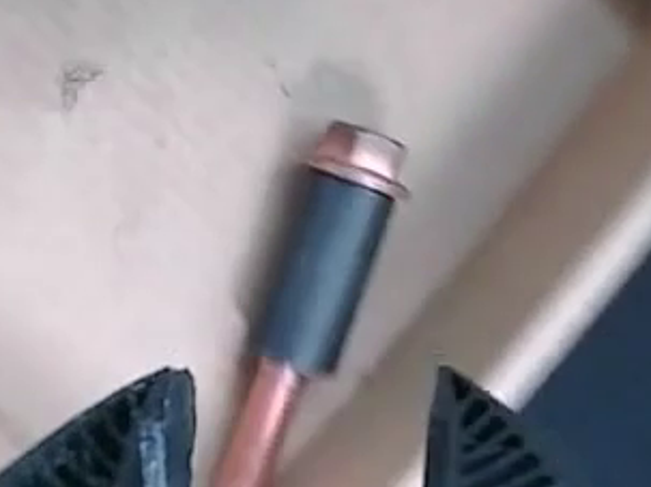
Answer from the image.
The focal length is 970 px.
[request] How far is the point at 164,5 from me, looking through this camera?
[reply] roughly 16.5 centimeters
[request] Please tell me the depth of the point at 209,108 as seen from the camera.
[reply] roughly 16.8 centimeters
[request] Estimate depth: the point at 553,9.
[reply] roughly 18.0 centimeters
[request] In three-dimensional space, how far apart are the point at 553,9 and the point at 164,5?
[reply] roughly 7.0 centimeters
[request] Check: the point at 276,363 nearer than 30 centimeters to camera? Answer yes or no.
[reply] yes
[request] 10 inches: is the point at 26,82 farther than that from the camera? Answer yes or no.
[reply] no
